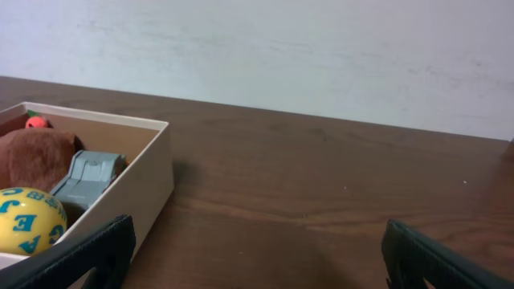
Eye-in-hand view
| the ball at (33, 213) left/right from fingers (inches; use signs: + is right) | -6 |
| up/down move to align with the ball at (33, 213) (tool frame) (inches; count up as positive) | -2 |
